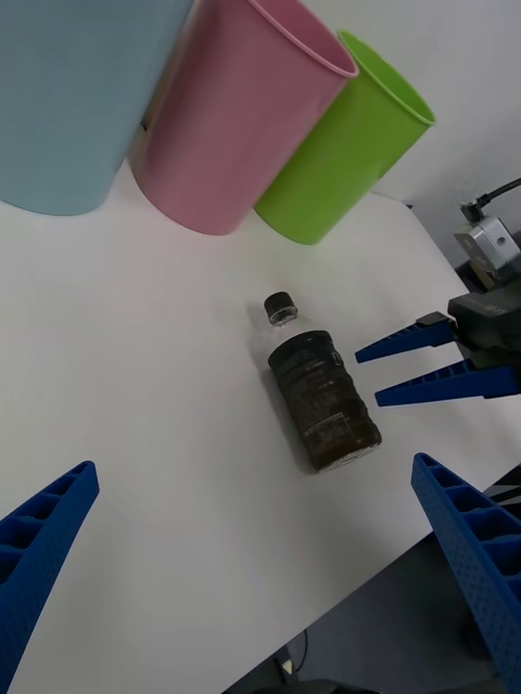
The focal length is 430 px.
**How far does the camera sit from point (71, 205)?
(A) 96.5 centimeters
(B) 61.9 centimeters
(C) 39.7 centimeters
(D) 25.4 centimeters**
C

**Estimate how far point (71, 205) lies from point (320, 142) in the physical scene.
(A) 11.0 centimeters
(B) 18.1 centimeters
(C) 30.0 centimeters
(D) 49.5 centimeters**
C

**From point (392, 309), how far is point (148, 259)?
(A) 73.4 centimeters
(B) 41.0 centimeters**
B

**Along the viewing direction, how far away is point (148, 259)?
(A) 73.0 centimeters
(B) 43.8 centimeters
(C) 121.9 centimeters**
B

**Compute the depth difference, point (320, 142) minus point (364, 531).
(A) 6.0 centimeters
(B) 38.9 centimeters
(C) 20.9 centimeters
(D) 11.2 centimeters**
D

**Is point (355, 475) less than 20 centimeters from the camera?
(A) No
(B) Yes**
A

**Estimate the camera's range to point (118, 103).
(A) 54.4 centimeters
(B) 33.1 centimeters**
B

**i need the depth for point (392, 309)
(A) 123.6 centimeters
(B) 68.3 centimeters**
B

